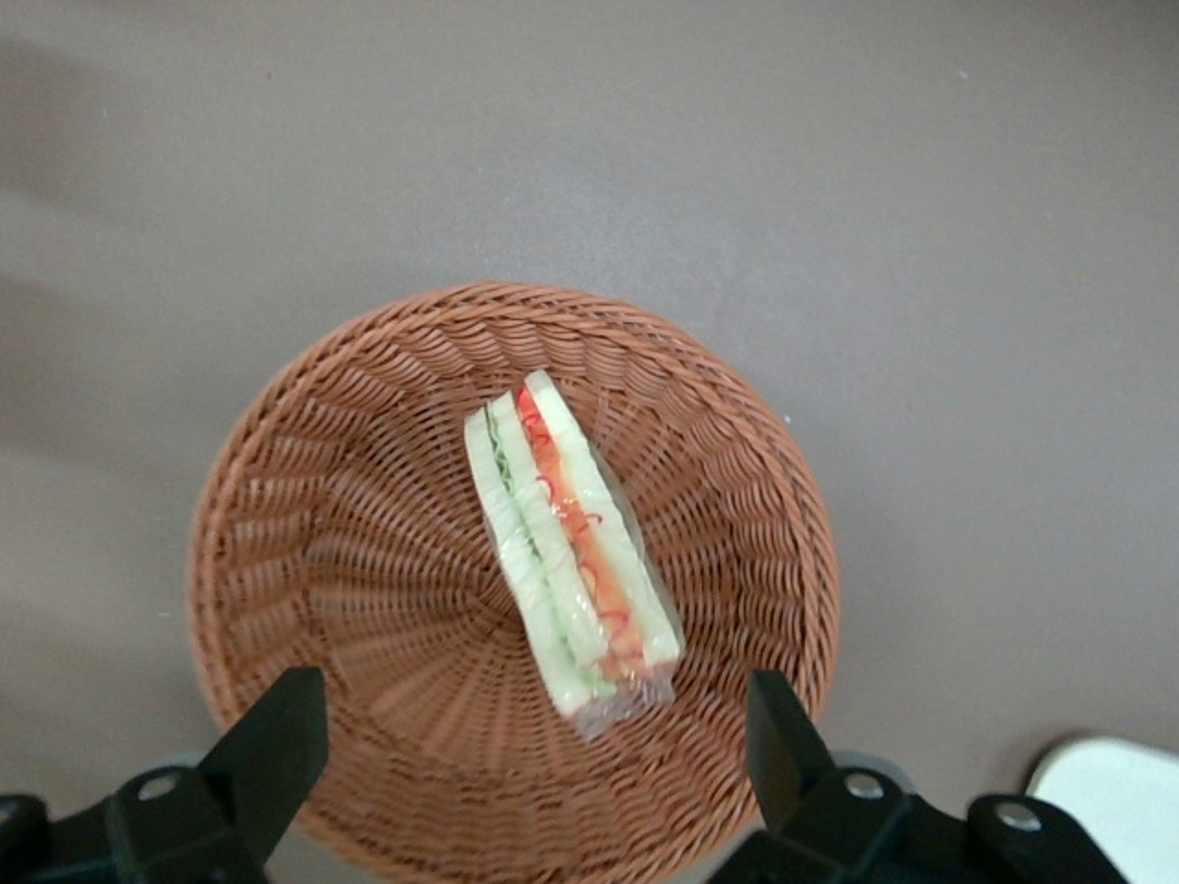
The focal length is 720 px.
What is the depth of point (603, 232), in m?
0.351
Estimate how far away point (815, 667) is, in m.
0.317
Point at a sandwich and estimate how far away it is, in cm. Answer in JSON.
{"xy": [573, 542], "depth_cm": 26.7}
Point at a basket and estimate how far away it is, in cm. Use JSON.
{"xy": [334, 555], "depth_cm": 35.9}
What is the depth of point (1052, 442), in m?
0.361
